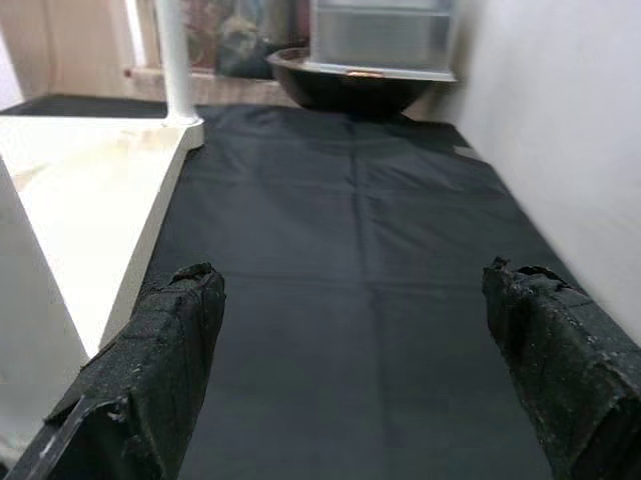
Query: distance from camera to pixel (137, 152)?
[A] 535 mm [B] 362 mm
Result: [A] 535 mm
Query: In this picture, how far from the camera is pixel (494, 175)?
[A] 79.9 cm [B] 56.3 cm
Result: [B] 56.3 cm
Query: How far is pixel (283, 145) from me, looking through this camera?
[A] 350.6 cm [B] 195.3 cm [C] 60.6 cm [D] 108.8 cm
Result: [C] 60.6 cm
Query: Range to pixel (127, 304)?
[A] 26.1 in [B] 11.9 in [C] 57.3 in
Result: [B] 11.9 in
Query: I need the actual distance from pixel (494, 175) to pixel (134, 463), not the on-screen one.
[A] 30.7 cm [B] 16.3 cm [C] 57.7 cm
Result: [C] 57.7 cm
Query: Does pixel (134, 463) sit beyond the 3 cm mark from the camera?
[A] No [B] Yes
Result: [B] Yes
